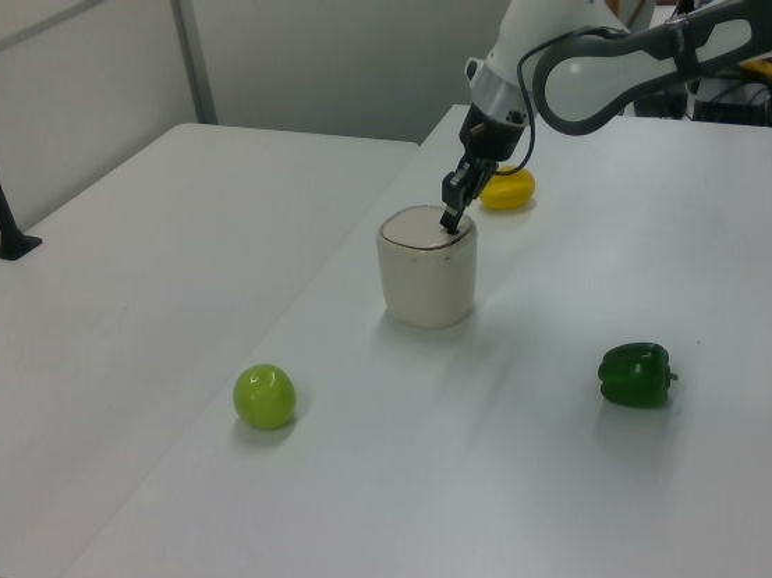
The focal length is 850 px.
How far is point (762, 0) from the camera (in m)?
0.82
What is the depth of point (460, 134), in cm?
109.0
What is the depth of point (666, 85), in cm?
87.6
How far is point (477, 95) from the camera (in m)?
1.04
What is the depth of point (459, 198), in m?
1.10
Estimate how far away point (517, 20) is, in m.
0.98
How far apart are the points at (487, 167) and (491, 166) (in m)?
0.006
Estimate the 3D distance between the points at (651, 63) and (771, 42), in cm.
11.4
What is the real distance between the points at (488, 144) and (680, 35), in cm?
28.1
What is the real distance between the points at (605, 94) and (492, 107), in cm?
17.7
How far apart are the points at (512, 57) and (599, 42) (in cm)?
13.0
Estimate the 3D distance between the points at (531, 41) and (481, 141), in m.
0.14
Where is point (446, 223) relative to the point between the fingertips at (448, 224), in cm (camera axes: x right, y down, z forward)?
-0.3, 0.0, -1.5
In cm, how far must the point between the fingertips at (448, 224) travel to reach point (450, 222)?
2.1
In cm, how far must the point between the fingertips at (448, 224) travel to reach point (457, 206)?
6.3
